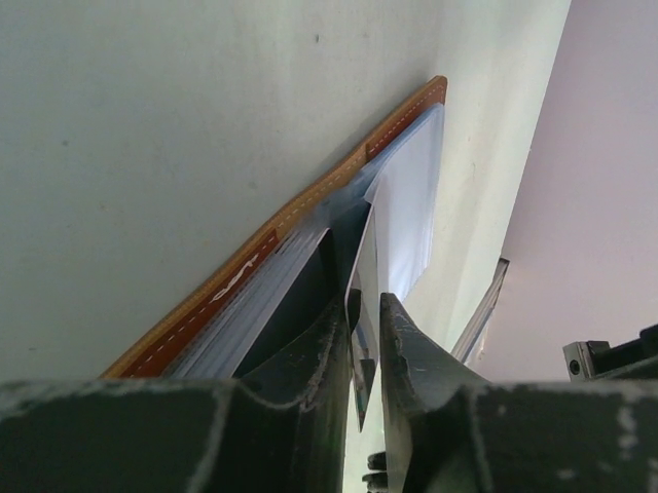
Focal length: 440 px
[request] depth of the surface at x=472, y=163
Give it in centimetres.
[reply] 27.2 cm
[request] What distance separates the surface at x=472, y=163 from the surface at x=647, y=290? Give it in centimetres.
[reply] 39.9 cm
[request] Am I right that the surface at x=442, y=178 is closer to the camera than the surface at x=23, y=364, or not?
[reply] no
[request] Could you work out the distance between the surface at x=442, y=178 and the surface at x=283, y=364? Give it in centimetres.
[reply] 17.0 cm
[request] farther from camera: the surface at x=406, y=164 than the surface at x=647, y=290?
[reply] no
